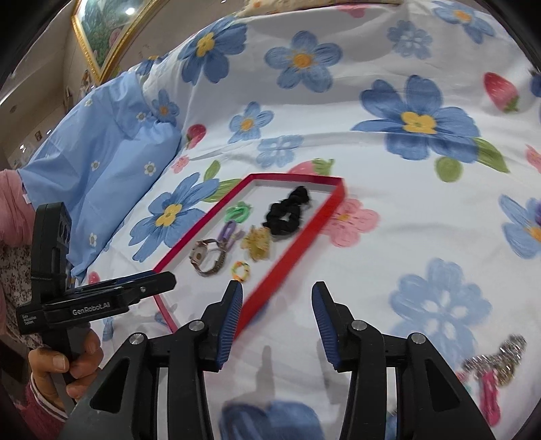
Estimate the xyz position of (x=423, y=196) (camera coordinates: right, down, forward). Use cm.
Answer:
(19.5, -4.6, 21.9)

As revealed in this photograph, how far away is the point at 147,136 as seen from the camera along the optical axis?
62.4 cm

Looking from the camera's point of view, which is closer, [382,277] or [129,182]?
[382,277]

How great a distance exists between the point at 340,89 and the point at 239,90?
0.274 meters

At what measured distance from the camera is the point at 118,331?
212 mm

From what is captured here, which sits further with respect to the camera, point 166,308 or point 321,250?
point 166,308

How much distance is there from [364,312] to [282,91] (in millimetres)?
505

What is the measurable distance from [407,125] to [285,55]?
1.068ft

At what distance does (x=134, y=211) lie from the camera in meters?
0.561

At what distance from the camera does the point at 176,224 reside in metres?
0.419

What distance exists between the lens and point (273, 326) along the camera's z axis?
0.192m

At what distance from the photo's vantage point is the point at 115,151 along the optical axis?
24.43 inches

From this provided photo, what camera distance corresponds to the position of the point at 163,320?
9.71 inches

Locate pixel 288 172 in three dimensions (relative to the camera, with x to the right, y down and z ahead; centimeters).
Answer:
(2.7, -11.4, 38.7)

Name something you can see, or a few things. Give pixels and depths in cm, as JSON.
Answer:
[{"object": "light blue pillow", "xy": [101, 169], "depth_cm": 58.6}, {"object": "white sheet", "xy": [388, 237], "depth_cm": 21.0}]

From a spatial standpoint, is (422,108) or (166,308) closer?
(166,308)

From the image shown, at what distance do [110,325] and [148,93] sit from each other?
0.850 m

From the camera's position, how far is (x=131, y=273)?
0.352 metres
